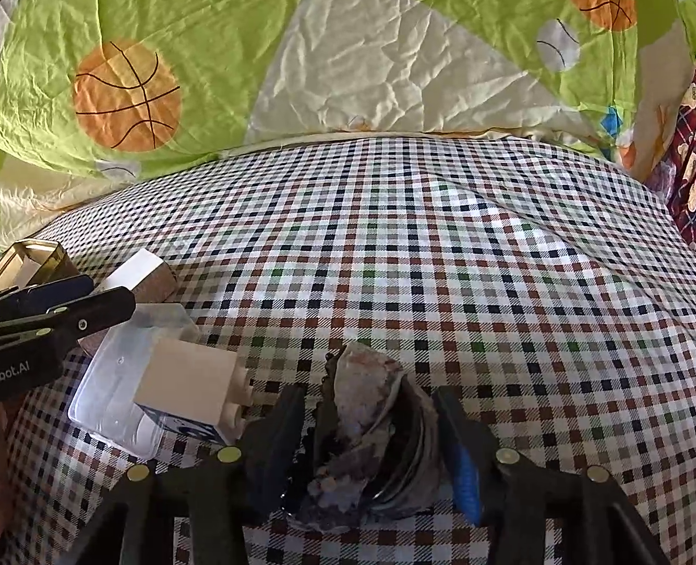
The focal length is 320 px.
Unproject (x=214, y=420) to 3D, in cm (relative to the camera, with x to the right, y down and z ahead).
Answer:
(-4.7, 4.7, 9.7)

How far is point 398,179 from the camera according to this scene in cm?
25.9

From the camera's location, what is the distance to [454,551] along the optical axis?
0.079 metres

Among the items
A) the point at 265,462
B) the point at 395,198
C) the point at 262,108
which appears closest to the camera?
the point at 265,462

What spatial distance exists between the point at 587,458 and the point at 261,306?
0.592 feet

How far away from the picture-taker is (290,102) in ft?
0.965

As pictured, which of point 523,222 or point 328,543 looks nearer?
point 328,543

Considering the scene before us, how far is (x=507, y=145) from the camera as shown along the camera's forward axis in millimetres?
295

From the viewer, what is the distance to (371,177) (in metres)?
0.266

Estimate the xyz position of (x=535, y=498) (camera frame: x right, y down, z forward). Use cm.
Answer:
(4.0, 4.6, 4.9)

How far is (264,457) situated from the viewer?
0.070 m

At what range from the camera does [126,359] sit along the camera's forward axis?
130 mm

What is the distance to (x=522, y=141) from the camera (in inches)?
11.61

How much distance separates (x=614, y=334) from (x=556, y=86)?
0.298 metres

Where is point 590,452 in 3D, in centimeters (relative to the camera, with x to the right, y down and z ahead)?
(10.4, 7.1, 9.3)

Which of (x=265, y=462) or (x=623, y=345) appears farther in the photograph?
(x=623, y=345)

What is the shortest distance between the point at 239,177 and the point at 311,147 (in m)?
0.086

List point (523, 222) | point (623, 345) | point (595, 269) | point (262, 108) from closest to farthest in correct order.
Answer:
point (623, 345) → point (595, 269) → point (523, 222) → point (262, 108)

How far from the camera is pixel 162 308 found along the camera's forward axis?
0.151 m

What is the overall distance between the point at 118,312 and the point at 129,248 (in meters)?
0.147

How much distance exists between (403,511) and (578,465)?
81 mm

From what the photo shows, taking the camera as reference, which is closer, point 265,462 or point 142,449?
point 265,462

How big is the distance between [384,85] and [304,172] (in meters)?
0.124
